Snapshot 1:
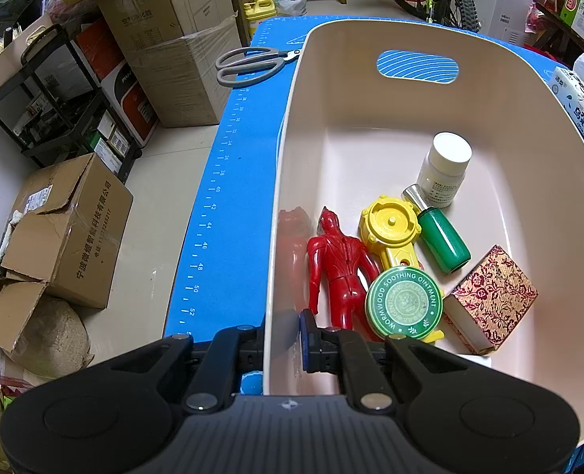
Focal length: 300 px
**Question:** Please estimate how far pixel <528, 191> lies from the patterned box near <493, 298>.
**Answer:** approx. 11.5cm

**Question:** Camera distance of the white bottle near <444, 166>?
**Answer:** approx. 19.5cm

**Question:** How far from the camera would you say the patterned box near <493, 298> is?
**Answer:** approx. 16.4cm

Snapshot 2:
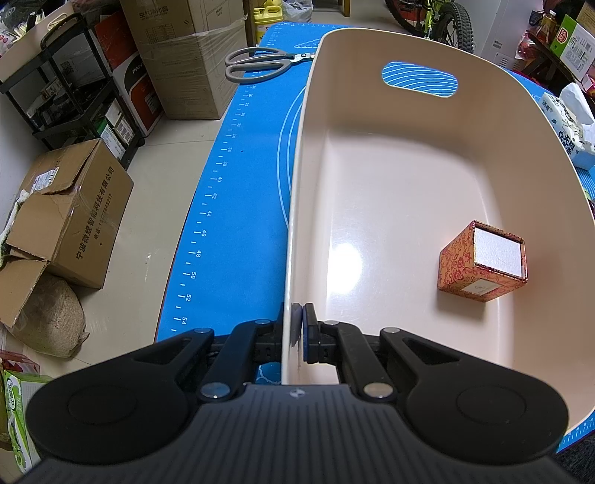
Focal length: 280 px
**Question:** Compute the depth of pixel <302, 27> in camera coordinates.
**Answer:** approx. 41.1cm

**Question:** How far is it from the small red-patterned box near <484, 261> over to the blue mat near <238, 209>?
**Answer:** approx. 20.6cm

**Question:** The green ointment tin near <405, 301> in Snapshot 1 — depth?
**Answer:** approx. 16.7cm

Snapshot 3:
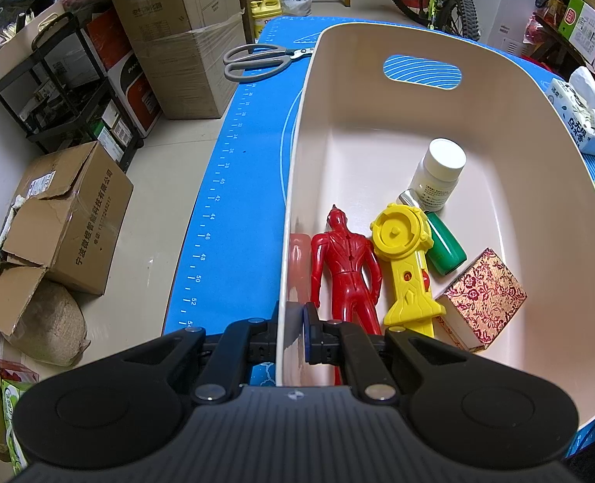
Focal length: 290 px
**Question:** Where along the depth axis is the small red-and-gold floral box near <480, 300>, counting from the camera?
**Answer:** approx. 17.1cm

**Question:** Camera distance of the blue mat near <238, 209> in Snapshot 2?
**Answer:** approx. 24.7cm

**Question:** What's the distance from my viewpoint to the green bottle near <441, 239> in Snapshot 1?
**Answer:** approx. 20.5cm

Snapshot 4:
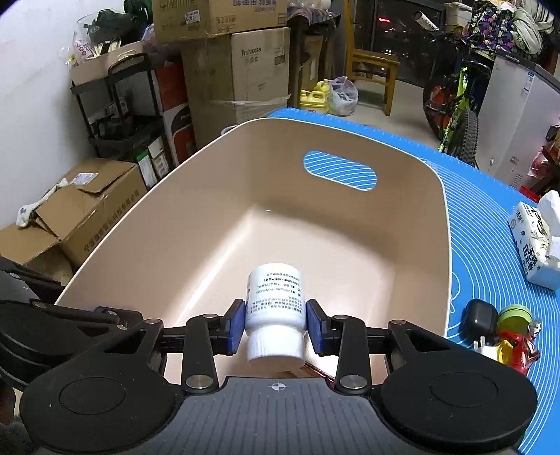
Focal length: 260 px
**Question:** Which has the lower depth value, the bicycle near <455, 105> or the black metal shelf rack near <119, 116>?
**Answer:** the black metal shelf rack

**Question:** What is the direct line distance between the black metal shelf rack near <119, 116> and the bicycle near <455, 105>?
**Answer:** approx. 133.5cm

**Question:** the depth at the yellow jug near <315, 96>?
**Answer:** approx. 131.2cm

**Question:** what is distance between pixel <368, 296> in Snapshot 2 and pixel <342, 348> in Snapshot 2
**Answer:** approx. 13.2cm

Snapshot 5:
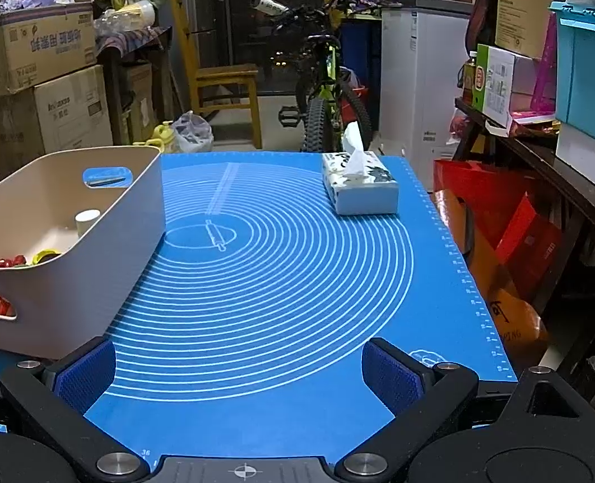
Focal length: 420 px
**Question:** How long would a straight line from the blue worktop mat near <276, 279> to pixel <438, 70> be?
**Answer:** approx. 137.9cm

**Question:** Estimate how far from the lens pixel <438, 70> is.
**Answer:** approx. 149.0cm

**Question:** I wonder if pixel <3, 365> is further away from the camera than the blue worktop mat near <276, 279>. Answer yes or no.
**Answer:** no

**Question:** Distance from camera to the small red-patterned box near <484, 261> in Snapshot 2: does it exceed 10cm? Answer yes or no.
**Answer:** yes

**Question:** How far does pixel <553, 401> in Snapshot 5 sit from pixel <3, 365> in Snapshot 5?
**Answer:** approx. 43.6cm

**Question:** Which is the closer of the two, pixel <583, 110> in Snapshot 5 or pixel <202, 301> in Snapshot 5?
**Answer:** pixel <202, 301> in Snapshot 5

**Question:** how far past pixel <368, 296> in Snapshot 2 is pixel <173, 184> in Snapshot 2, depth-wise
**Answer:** approx. 60.8cm

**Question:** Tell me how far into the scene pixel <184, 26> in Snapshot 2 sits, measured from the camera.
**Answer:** approx. 57.3cm

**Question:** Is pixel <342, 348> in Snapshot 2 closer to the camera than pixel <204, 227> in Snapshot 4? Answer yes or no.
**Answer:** yes

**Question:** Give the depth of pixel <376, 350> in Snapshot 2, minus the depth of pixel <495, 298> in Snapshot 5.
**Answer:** -73.1cm

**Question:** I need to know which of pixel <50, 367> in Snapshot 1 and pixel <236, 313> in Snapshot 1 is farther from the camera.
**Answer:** pixel <50, 367> in Snapshot 1

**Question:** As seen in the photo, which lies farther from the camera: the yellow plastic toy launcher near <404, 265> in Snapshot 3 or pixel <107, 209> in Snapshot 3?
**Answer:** pixel <107, 209> in Snapshot 3

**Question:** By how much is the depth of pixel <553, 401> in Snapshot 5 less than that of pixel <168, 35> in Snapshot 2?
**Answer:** 52.2cm

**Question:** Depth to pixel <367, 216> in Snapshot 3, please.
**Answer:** approx. 24.5cm

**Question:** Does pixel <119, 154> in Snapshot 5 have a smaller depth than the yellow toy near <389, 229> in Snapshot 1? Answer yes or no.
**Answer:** no

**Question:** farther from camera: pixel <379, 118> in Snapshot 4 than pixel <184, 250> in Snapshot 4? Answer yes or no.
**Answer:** yes

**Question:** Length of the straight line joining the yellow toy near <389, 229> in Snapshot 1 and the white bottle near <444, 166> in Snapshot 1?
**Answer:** approx. 6.5cm

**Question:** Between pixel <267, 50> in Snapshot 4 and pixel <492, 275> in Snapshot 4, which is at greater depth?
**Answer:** pixel <267, 50> in Snapshot 4

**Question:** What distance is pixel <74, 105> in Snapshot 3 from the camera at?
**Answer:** approx. 60.2cm

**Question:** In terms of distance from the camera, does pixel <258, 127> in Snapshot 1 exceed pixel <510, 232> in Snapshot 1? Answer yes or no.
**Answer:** yes

